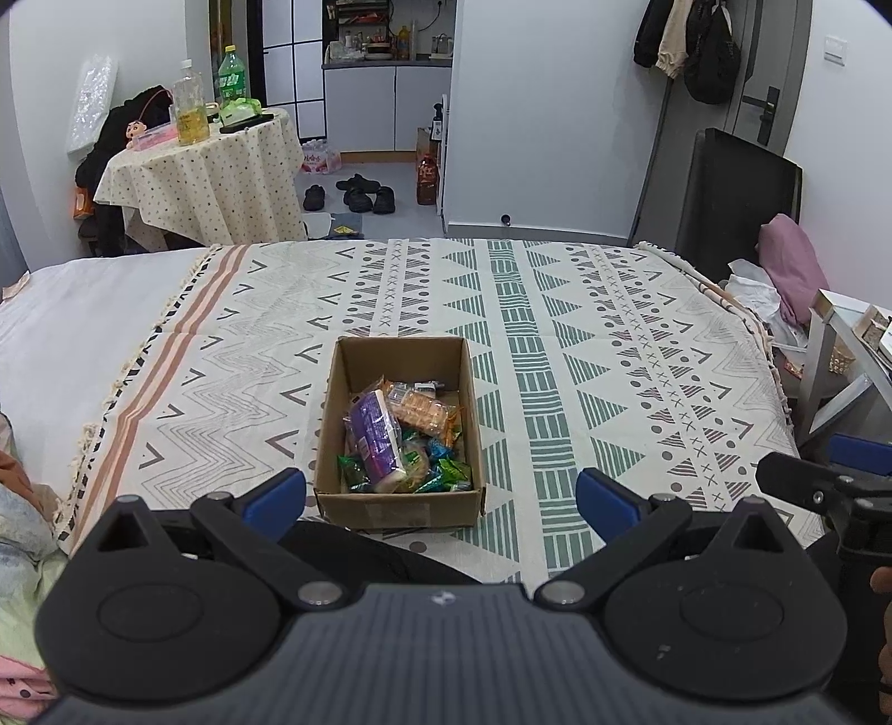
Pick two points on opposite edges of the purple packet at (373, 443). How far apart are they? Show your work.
True size ≈ 4.6 cm
Endpoints: (357, 448), (399, 436)
Size in the image = sqrt((399 - 357)^2 + (448 - 436)^2) = 44 px
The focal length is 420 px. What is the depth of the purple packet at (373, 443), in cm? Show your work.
Distance from the camera = focal length * true size / size in the image = 420 * 4.6 / 44 = 43.9 cm
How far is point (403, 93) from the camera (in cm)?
226.3
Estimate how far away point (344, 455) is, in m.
0.426
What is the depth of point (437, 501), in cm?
35.0
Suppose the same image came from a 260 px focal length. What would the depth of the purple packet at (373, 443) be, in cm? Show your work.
Distance from the camera = focal length * true size / size in the image = 260 * 4.6 / 44 = 27.2 cm
